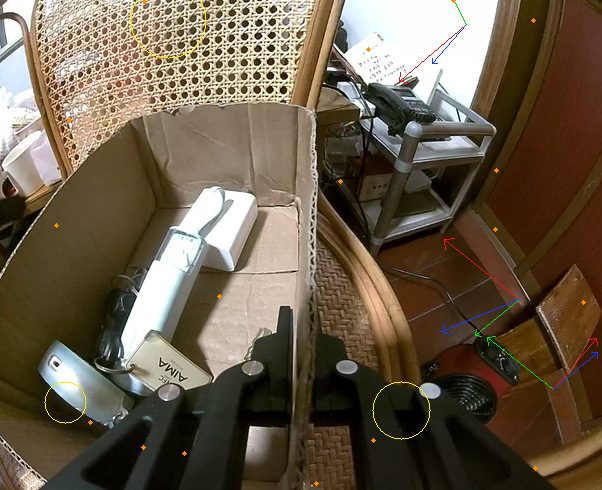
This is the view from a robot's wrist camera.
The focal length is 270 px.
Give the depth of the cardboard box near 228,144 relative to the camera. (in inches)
8.1
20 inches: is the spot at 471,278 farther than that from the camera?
yes
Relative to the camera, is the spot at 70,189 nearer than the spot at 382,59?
yes
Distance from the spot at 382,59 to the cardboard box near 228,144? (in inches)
28.8
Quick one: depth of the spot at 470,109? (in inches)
23.9
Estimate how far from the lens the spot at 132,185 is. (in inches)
7.9
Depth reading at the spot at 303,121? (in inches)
7.0
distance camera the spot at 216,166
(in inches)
8.7
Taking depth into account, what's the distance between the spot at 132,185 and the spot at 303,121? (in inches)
6.2
